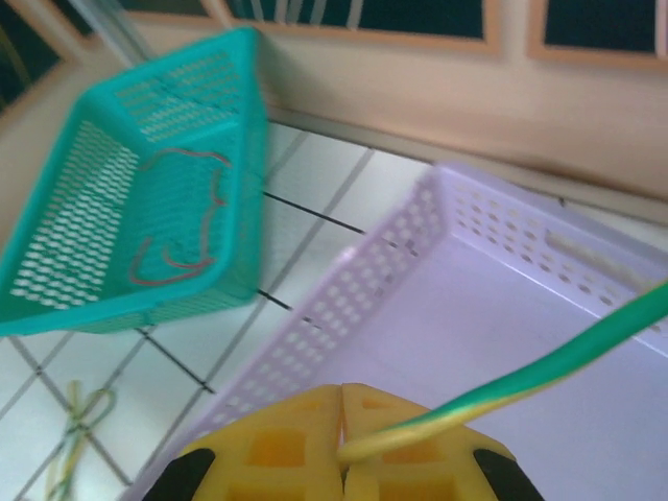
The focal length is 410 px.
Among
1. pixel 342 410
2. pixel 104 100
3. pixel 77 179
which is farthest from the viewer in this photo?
pixel 104 100

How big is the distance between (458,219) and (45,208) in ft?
1.400

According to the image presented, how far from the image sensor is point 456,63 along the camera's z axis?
34.9cm

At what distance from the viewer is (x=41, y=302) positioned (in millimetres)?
407

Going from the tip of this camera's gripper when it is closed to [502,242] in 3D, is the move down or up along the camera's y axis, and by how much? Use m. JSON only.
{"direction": "up", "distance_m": 0.044}

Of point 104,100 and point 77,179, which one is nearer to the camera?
point 77,179

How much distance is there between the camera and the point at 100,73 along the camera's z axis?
2.138ft

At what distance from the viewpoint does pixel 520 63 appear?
31.5cm

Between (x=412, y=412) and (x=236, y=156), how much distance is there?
0.320 meters

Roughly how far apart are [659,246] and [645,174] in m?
0.061

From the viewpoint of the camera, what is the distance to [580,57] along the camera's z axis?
28.6 cm

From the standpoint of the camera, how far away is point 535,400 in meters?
0.280

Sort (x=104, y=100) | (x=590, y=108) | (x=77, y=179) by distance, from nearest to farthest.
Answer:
(x=590, y=108) < (x=77, y=179) < (x=104, y=100)

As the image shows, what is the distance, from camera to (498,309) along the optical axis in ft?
1.049

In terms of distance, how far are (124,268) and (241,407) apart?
11.06 inches

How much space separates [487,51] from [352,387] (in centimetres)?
32.5

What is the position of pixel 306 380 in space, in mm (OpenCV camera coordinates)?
(-22, 101, 331)

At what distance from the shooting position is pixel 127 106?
21.41 inches

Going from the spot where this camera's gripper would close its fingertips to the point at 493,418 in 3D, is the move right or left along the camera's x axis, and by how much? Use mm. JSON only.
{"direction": "right", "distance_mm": 108}

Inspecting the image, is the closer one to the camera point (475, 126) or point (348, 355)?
point (348, 355)

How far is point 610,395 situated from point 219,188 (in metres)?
0.435

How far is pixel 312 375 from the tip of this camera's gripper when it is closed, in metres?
0.249

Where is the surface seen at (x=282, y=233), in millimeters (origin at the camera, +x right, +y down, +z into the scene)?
(-54, -23, 437)

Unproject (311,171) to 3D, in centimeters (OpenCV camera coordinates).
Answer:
(-2.5, -9.5, 46.9)

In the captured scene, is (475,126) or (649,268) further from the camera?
(475,126)

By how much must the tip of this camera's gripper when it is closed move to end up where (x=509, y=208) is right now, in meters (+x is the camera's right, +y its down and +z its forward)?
(0.120, -0.067, 0.191)

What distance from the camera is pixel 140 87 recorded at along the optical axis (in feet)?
1.718
